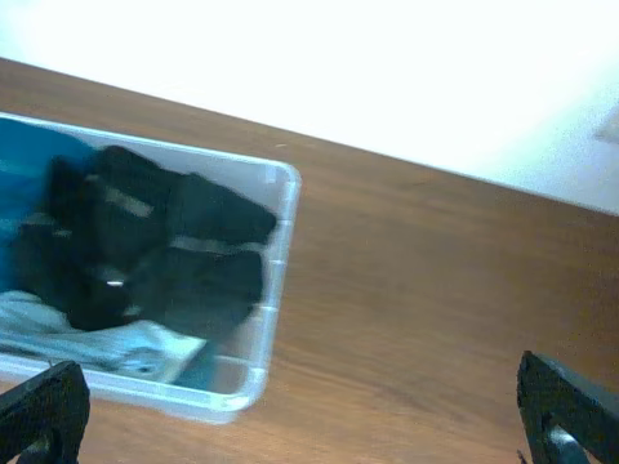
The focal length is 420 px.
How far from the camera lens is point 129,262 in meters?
0.374

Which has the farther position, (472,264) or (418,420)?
(472,264)

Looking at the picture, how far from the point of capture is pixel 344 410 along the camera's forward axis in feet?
1.500

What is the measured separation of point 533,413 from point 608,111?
68.2 cm

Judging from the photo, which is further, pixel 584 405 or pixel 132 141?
pixel 132 141

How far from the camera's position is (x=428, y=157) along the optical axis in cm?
73.6

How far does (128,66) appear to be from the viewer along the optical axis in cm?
71.7

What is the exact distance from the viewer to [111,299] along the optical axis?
0.370 m

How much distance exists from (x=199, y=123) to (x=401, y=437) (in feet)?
1.869

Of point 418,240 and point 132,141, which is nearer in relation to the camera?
point 132,141

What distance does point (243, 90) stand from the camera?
709 mm

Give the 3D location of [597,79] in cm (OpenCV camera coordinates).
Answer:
(38.6, -20.5, 57.9)

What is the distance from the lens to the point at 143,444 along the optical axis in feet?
1.321

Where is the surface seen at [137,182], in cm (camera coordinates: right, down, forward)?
(-17.2, -5.0, 40.9)

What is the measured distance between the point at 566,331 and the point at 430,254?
0.198 m

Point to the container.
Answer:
(283, 258)

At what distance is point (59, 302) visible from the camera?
361 mm

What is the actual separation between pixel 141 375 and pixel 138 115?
1.678ft
